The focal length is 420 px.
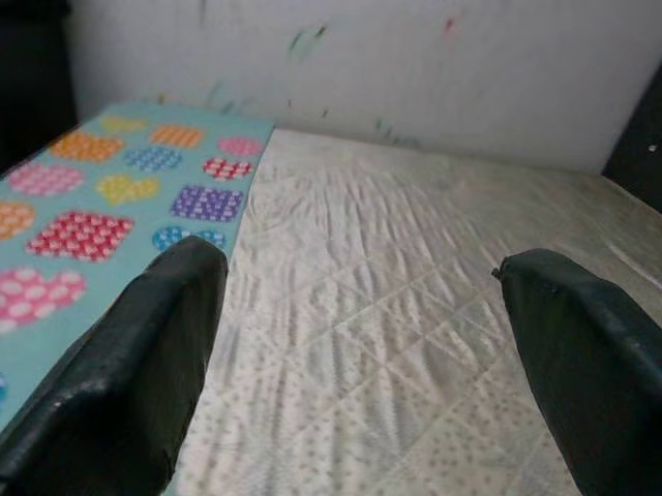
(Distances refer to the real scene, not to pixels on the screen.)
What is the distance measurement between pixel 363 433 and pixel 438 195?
0.78 m

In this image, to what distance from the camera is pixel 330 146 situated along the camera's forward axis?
1340mm

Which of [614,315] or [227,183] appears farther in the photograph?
[227,183]

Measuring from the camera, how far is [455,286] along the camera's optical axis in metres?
0.78

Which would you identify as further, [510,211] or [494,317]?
[510,211]

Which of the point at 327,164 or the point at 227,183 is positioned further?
the point at 327,164

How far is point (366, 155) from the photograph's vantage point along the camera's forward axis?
1323 millimetres

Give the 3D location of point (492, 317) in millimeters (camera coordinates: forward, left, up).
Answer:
(720, -276, -127)

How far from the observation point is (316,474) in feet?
1.45

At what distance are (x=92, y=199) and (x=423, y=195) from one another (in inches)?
30.61

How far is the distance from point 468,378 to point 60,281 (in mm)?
615

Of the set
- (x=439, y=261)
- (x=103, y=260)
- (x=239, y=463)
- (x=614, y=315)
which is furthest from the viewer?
(x=439, y=261)

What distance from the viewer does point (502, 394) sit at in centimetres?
57.7

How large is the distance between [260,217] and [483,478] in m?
0.61

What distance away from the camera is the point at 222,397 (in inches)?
19.87

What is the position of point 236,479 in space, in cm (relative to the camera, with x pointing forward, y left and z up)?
(42.7, 9.8, -24.1)

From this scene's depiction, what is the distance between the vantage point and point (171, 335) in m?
0.07

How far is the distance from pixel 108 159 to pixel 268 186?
375 mm

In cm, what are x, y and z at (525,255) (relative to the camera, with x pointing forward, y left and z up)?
(9.5, -4.4, -0.3)

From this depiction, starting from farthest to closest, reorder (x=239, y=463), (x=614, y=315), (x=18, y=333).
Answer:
(x=18, y=333), (x=239, y=463), (x=614, y=315)

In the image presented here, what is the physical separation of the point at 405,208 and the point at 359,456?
26.37 inches

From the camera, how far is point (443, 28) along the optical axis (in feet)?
4.26

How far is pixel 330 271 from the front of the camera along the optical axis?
75.7 cm
